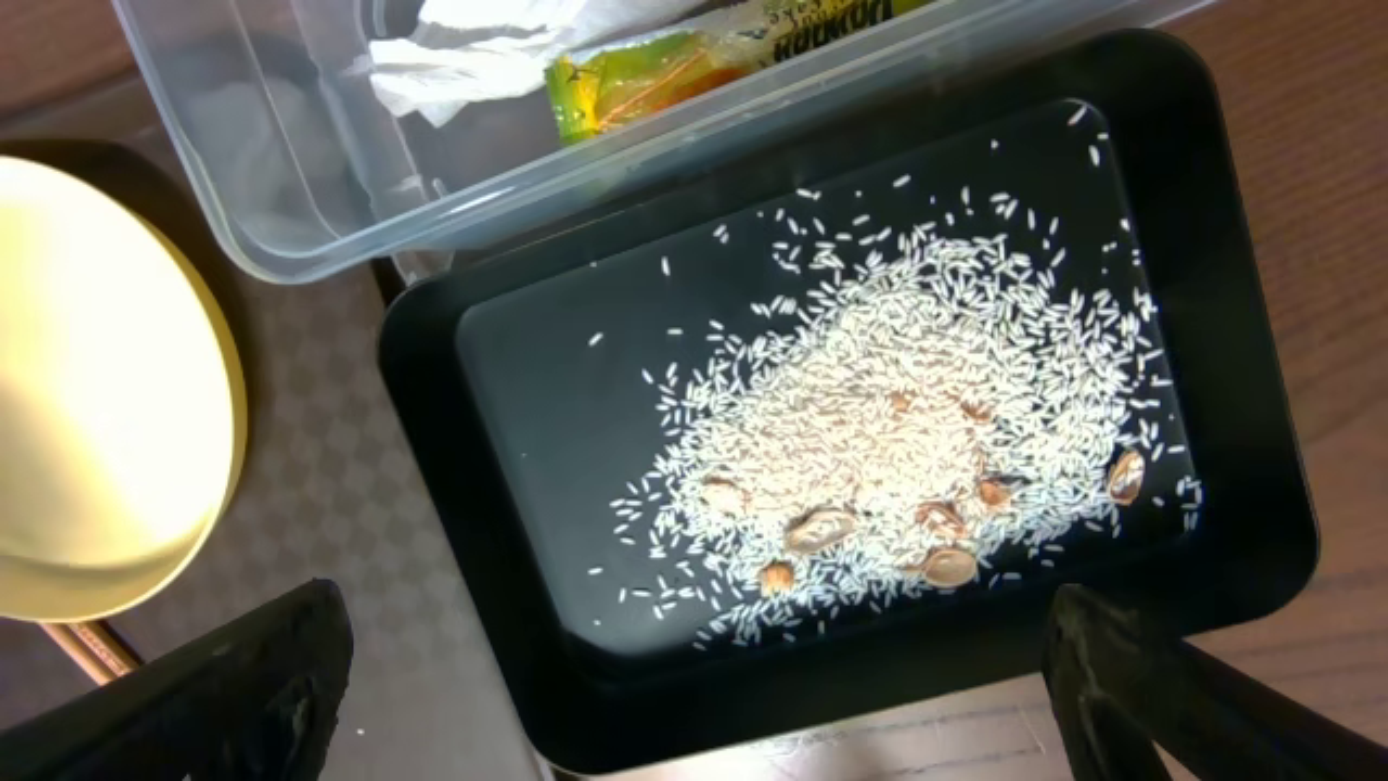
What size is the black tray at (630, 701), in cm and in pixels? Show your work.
Physical size ≈ 27.5 cm
Edges: (438, 508), (1262, 307)
Apparent size = √((1262 - 438)² + (508 - 307)²) = 848 px
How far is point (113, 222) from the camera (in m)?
0.270
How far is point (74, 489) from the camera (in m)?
0.298
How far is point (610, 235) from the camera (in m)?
0.256
